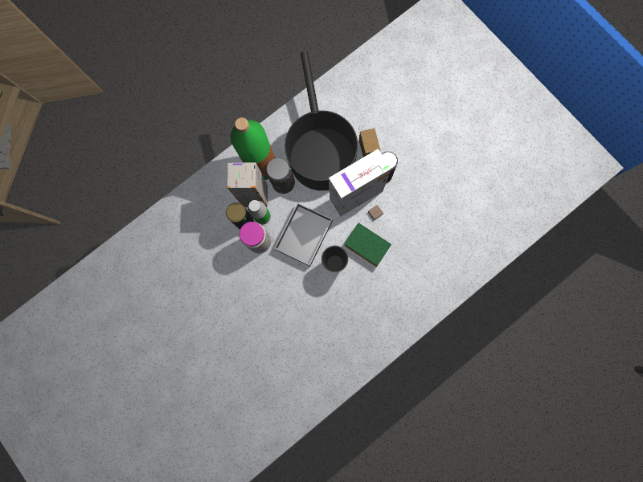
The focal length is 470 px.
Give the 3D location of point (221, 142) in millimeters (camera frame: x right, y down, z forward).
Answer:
(-471, -463, 2228)

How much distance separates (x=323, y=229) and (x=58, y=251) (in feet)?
4.785

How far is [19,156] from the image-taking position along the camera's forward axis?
7.327ft

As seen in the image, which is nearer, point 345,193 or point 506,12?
point 345,193

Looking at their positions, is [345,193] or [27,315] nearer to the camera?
[345,193]

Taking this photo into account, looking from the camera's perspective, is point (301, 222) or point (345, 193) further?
point (301, 222)

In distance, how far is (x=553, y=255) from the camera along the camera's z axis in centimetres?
209.4

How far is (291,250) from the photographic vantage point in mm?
1355

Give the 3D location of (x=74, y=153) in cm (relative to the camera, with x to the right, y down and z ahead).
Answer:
(-117.1, -41.7, 224.3)

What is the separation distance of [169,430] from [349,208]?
78.4 centimetres

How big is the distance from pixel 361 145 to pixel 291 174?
0.238 meters

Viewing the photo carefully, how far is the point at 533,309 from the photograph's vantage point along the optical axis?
2.060 metres

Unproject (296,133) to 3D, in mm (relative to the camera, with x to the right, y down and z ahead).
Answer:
(-71, -310, 1367)

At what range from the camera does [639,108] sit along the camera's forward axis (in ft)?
3.877

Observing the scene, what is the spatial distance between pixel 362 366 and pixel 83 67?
2017mm

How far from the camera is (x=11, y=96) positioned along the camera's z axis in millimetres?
2111

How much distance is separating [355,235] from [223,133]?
1.177m

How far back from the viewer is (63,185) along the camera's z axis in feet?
7.279

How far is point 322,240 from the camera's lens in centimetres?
134.6

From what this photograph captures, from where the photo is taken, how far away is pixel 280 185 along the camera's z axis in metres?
1.298

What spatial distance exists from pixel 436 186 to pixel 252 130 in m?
0.566
